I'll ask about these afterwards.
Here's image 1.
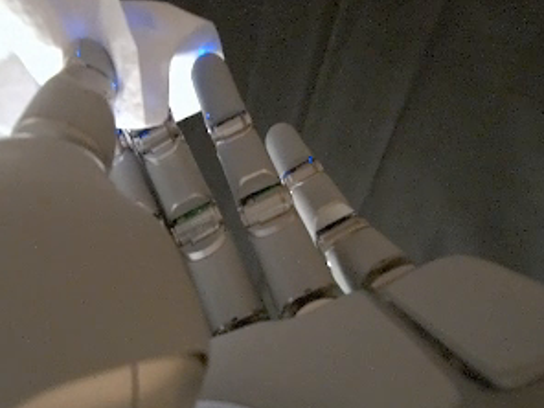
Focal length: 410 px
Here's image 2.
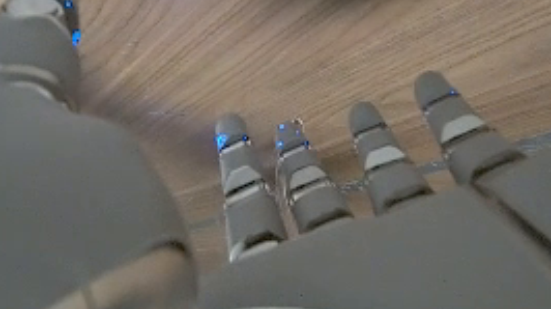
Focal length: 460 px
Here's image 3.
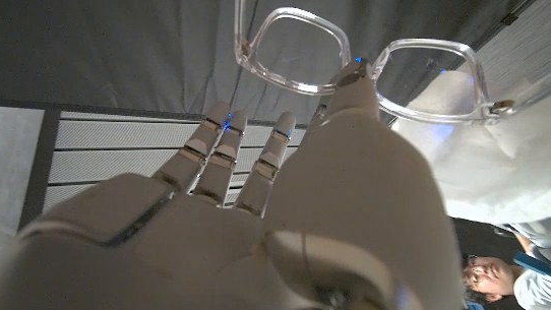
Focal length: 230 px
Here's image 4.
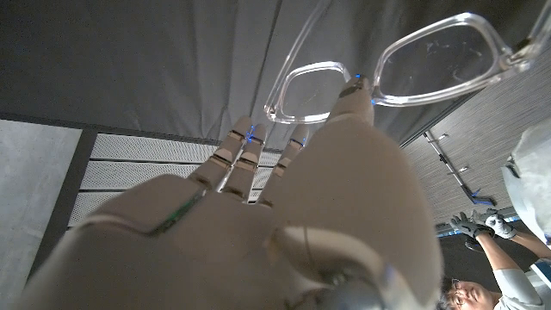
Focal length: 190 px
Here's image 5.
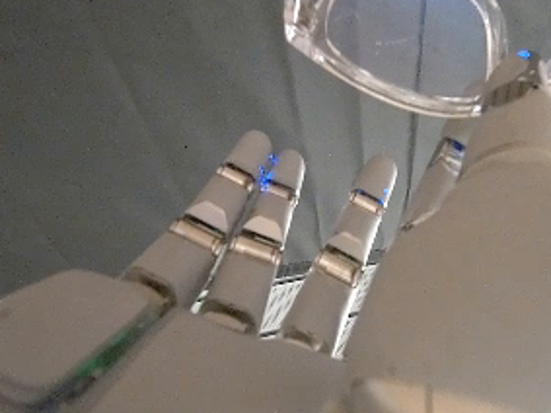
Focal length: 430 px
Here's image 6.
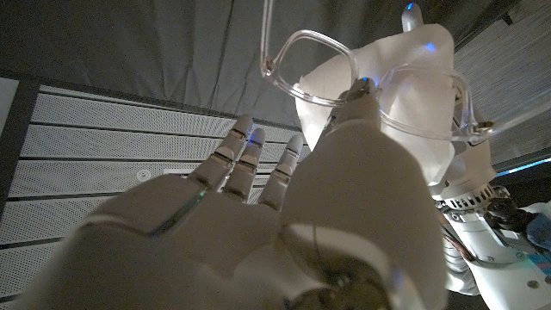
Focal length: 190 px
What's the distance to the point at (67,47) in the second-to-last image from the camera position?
The picture puts the point at (67,47) in the second-to-last image at a depth of 21in.
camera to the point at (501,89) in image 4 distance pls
Looking through the camera, the point at (501,89) in image 4 is about 50in away.
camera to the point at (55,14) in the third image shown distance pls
The point at (55,14) in the third image shown appears at a camera distance of 18in.
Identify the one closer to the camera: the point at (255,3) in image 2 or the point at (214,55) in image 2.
Of the point at (255,3) in image 2 and the point at (214,55) in image 2, the shallower in depth is the point at (255,3) in image 2.
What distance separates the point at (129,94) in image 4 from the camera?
The point at (129,94) in image 4 is at a depth of 22in.
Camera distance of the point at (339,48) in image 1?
The camera's distance to the point at (339,48) in image 1 comes out to 21in.
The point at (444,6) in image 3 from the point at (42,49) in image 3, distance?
The segment joining the point at (444,6) in image 3 and the point at (42,49) in image 3 has a length of 41in.
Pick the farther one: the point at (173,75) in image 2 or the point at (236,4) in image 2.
Checking the point at (173,75) in image 2 against the point at (236,4) in image 2, the farther from the camera turns out to be the point at (173,75) in image 2.
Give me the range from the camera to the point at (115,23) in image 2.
From where the picture was taken, the point at (115,23) in image 2 is about 13in away.
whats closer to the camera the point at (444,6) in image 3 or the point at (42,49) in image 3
Comparing the point at (444,6) in image 3 with the point at (42,49) in image 3, the nearer to the camera is the point at (42,49) in image 3.
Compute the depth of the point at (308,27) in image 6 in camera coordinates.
The z-distance from the camera to the point at (308,27) in image 6 is 22in.
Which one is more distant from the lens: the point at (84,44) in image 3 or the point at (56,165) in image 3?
Of the point at (84,44) in image 3 and the point at (56,165) in image 3, the more remote from the camera is the point at (56,165) in image 3.
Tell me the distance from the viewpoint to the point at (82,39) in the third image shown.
The depth at the point at (82,39) in the third image shown is 20in.
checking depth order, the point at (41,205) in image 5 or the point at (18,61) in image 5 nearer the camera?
Between the point at (41,205) in image 5 and the point at (18,61) in image 5, the lens is nearest to the point at (18,61) in image 5.
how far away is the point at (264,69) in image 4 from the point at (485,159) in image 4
A straight line from the point at (485,159) in image 4 to the point at (264,69) in image 4 would be 70in long.
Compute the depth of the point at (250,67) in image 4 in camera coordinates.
The picture puts the point at (250,67) in image 4 at a depth of 21in.
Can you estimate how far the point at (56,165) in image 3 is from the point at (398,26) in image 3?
Measured point to point, the point at (398,26) in image 3 and the point at (56,165) in image 3 are 65in apart.
